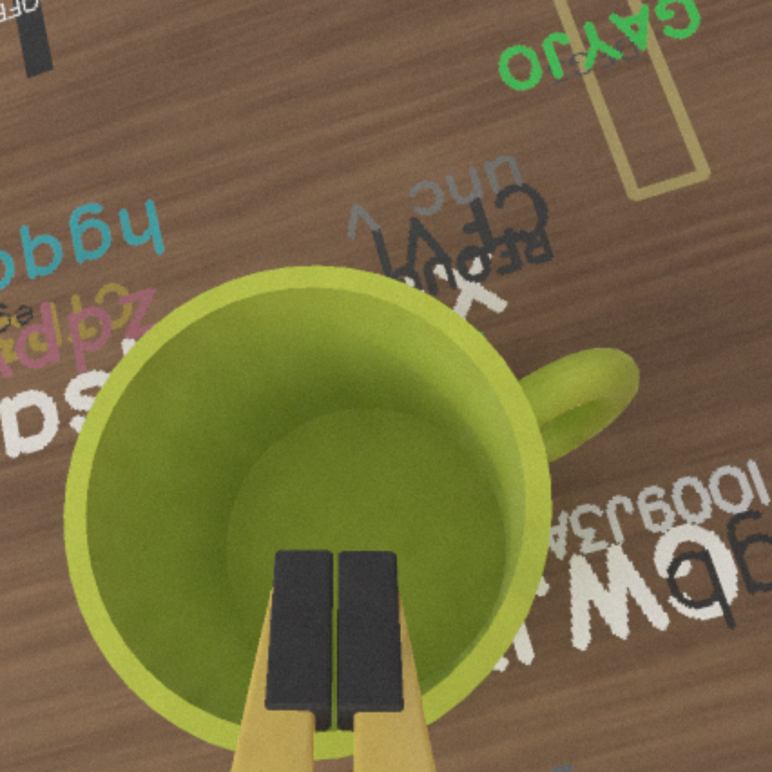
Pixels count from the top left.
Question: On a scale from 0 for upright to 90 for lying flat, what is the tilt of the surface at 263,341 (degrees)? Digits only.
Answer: 1

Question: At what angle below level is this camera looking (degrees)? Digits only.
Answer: 74

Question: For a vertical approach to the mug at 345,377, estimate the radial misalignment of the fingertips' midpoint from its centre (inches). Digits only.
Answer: 0.7

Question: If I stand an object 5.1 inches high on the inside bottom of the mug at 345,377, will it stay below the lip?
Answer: No

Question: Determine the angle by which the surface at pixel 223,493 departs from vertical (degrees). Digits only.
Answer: 2

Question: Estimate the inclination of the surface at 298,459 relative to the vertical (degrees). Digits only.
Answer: 90

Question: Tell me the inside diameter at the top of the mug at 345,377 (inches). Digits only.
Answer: 3.2

